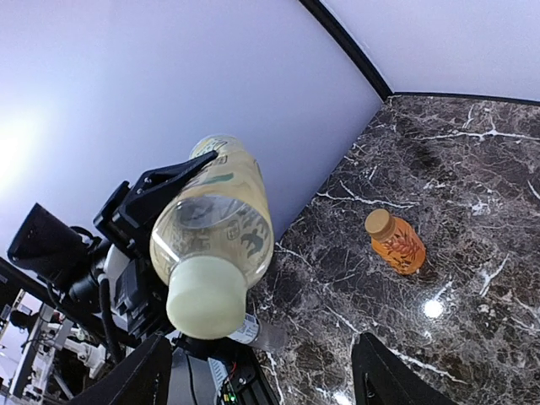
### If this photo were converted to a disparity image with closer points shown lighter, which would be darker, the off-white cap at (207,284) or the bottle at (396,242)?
the bottle

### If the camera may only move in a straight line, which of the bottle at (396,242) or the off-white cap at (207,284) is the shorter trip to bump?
the off-white cap

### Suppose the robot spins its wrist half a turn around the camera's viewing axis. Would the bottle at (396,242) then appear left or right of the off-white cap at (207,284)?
left

